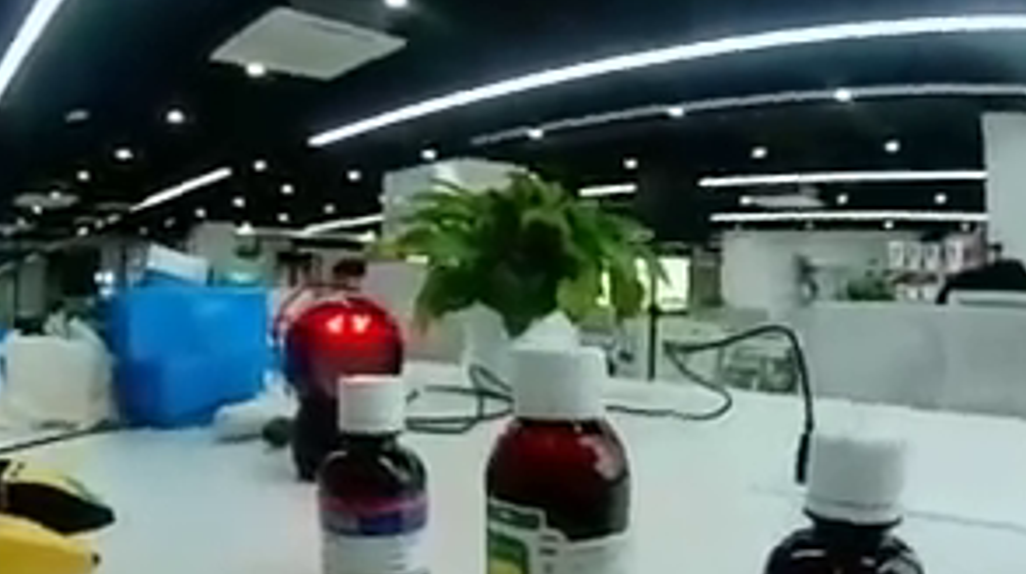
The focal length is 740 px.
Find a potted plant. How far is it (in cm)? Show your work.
Location: (520, 253)
Opposite edges: (419, 310), (613, 213)
Span in the image = sqrt((613 - 419)^2 + (310 - 213)^2) = 217 px
True span ≈ 28.9 cm
Depth = focal length * true span / span in the image = 740 * 28.9 / 217 = 98.6 cm
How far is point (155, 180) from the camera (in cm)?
536.9
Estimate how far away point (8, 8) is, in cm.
300.8
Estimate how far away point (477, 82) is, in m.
4.567
